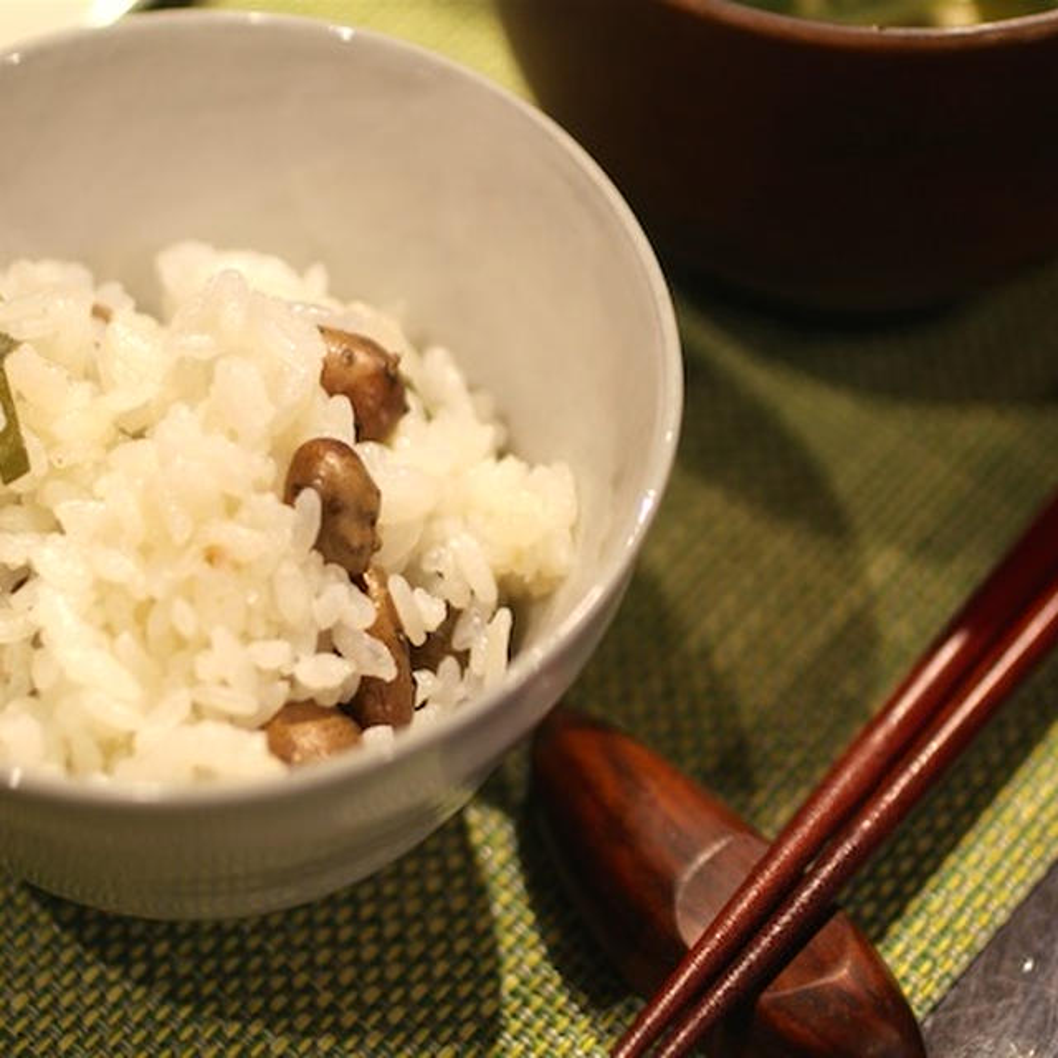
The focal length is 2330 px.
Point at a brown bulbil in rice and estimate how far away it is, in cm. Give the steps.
Pixel: (386, 690)
Opposite edges: (381, 571), (387, 723)
Span in the image = √((387 − 381)² + (723 − 571)²) = 152 px
True span ≈ 1.6 cm
Depth = focal length × true span / span in the image = 2330 × 1.6 / 152 = 24.5 cm
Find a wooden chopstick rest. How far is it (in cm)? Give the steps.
Pixel: (685, 881)
Opposite edges: (533, 746), (923, 1057)
Span in the image = √((923 − 533)² + (1057 − 746)²) = 499 px
True span ≈ 5.5 cm
Depth = focal length × true span / span in the image = 2330 × 5.5 / 499 = 25.7 cm
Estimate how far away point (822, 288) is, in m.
0.308
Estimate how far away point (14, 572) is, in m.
0.247
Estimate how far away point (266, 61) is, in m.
0.278
